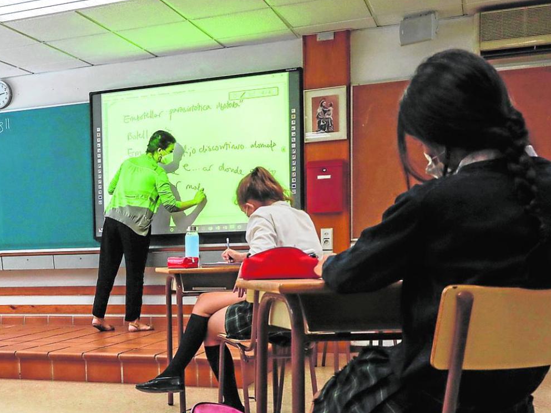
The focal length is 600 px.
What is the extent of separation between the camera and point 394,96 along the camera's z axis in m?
4.58

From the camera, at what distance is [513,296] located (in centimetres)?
98

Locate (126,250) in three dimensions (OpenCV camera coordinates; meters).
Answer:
(-1.18, 0.35, 4.70)

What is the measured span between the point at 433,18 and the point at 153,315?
329cm

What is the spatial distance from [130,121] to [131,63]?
53 cm

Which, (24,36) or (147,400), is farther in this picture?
(24,36)

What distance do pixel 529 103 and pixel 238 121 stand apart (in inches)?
88.0

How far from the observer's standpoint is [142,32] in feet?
15.1

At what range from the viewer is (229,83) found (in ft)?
16.3

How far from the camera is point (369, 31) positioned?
4.68 m

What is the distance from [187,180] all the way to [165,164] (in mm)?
245

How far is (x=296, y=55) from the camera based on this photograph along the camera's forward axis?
484 centimetres

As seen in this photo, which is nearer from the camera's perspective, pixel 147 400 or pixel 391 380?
pixel 391 380

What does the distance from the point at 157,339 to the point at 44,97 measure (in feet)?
8.75

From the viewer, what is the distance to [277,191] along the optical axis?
273 cm

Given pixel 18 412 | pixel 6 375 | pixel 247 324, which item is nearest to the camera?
pixel 247 324

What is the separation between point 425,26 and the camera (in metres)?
4.34

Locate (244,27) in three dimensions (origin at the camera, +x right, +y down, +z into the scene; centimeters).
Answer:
(-23, -137, 457)

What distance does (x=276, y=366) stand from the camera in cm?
275

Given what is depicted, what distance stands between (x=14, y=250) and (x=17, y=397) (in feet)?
8.45

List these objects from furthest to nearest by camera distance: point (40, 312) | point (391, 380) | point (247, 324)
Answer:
1. point (40, 312)
2. point (247, 324)
3. point (391, 380)

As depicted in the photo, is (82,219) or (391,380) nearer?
(391,380)

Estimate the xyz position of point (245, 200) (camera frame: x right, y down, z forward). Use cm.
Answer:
(-14, -3, 276)
